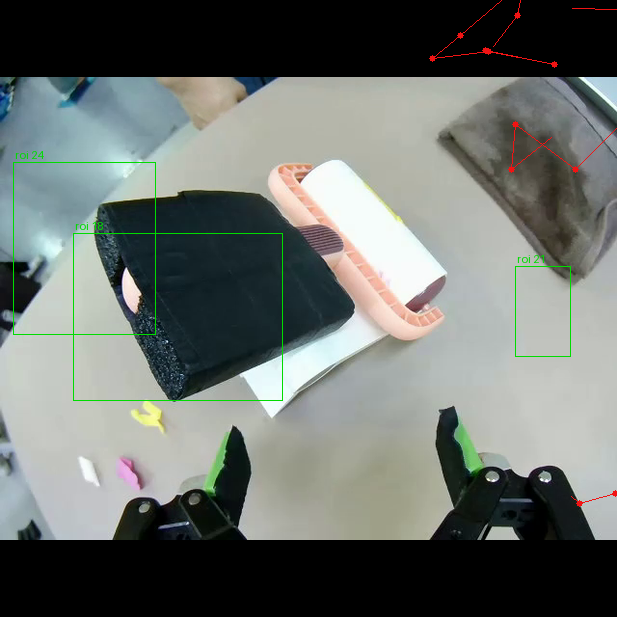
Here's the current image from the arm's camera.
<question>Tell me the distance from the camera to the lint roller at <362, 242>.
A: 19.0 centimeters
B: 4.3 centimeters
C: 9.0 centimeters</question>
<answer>A</answer>
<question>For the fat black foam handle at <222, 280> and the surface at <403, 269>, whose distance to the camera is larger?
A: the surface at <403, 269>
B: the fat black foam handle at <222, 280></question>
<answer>A</answer>
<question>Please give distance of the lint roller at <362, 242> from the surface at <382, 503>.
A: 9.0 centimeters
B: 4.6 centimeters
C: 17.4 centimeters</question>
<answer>C</answer>
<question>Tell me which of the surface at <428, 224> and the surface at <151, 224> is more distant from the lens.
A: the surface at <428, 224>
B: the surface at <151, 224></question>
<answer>A</answer>
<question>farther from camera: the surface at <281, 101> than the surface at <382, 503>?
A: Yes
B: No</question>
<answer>A</answer>
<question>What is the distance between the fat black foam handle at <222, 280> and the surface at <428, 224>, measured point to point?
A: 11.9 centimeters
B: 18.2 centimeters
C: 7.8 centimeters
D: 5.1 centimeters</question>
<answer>B</answer>
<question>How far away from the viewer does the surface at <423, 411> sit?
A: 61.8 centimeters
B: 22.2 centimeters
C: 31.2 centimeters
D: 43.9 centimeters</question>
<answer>B</answer>
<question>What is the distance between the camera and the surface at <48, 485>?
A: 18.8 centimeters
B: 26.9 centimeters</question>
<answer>B</answer>
